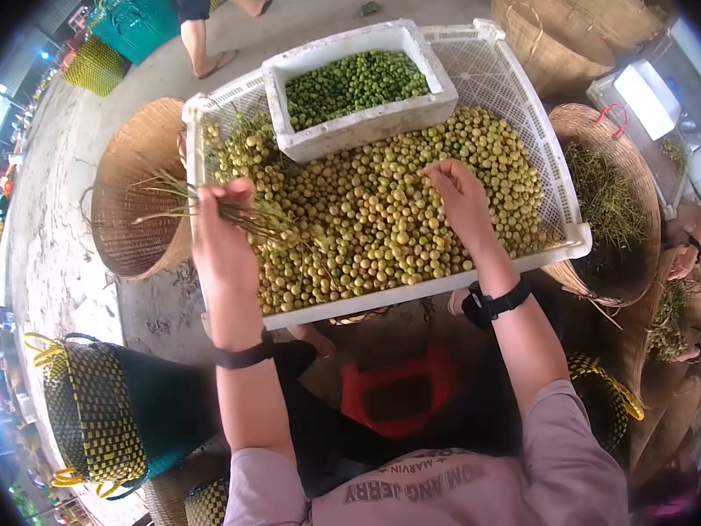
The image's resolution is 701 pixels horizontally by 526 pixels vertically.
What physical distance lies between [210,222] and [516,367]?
41.2 centimetres

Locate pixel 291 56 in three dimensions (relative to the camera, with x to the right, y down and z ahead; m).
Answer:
(-0.120, -0.407, 0.407)

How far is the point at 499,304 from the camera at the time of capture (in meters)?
0.305

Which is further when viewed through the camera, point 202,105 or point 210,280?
point 202,105

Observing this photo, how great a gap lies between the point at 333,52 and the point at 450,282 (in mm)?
509

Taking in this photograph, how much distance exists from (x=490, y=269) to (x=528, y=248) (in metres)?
0.231

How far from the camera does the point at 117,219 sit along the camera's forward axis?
0.790m

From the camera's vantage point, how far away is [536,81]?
29.52 inches

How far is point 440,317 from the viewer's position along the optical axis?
2.965ft

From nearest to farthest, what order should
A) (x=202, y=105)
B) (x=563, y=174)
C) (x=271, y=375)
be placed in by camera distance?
(x=271, y=375) < (x=563, y=174) < (x=202, y=105)

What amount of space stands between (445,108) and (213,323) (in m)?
0.480

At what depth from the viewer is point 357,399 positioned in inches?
27.84

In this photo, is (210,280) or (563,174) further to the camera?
(563,174)

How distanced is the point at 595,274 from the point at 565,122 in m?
0.492

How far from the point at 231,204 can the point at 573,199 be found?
60.4cm

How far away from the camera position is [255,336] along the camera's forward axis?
0.274m

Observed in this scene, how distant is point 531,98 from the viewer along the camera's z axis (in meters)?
0.406

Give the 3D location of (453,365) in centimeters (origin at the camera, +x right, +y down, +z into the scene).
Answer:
(37.9, 37.6, 88.8)

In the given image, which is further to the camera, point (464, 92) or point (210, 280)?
point (464, 92)

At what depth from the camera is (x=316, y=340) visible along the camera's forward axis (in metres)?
0.873

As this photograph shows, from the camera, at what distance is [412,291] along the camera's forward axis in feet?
1.470

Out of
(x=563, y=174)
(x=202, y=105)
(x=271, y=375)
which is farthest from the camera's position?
(x=202, y=105)

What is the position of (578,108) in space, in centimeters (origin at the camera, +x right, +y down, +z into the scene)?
(68.5, -48.6, 49.0)
